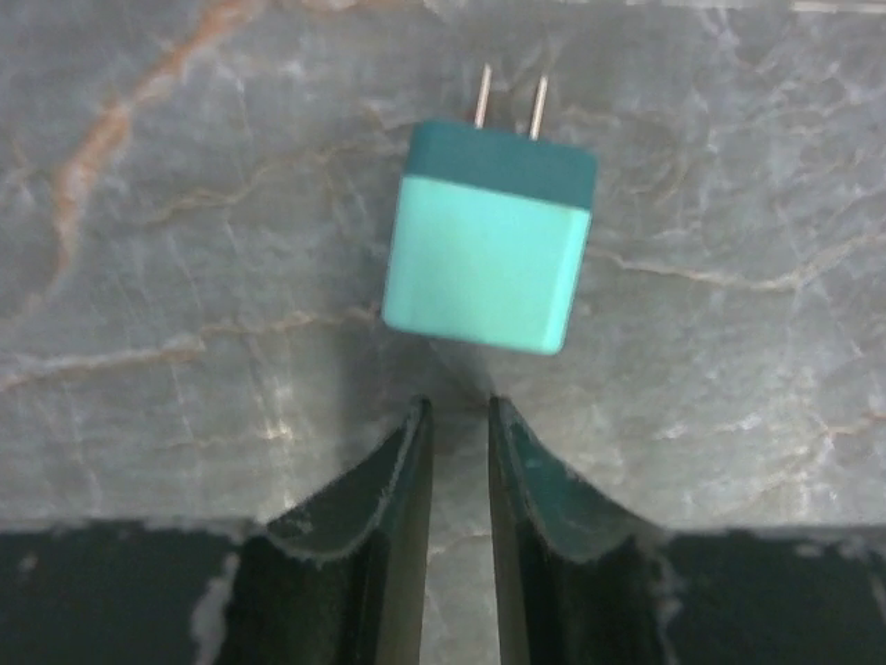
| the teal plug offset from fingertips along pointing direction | 0.9 in |
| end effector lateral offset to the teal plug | right: 0.3 in |
